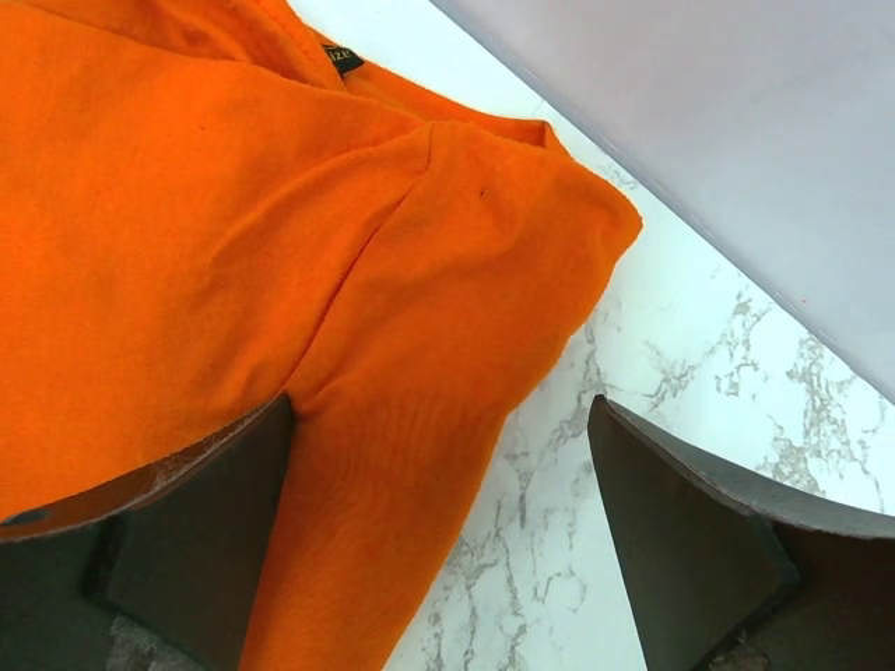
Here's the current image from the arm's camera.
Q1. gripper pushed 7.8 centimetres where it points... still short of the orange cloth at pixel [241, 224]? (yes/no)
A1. No.

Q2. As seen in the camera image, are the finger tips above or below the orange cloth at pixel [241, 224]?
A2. Below.

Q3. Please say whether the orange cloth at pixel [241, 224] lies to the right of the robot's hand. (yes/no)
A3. No.

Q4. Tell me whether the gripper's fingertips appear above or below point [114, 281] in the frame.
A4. Below.

